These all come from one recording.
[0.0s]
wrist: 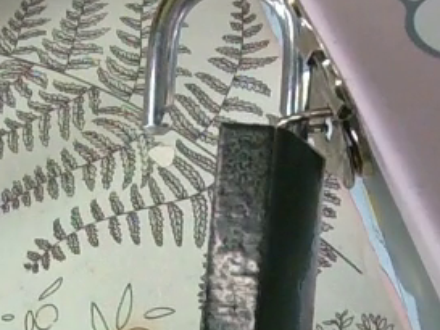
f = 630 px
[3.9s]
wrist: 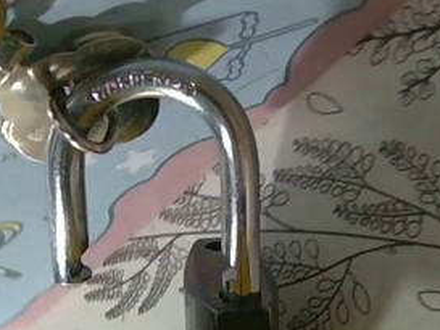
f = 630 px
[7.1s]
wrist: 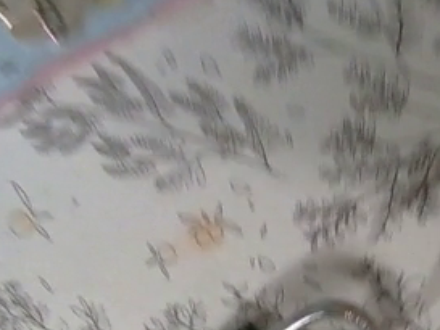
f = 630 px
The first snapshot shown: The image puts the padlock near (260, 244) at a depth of 3.3 inches.
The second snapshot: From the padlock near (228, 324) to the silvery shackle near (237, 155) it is 0.9 inches.
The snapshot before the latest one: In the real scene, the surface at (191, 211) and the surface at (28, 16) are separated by 2.3 inches, point to point.
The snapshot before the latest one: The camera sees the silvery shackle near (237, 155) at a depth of 3.1 inches.
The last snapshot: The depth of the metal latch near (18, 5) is 5.8 inches.
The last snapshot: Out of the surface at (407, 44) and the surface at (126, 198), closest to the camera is the surface at (407, 44).
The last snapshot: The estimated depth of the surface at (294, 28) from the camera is 7.1 inches.
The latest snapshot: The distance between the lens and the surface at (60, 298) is 8.0 inches.
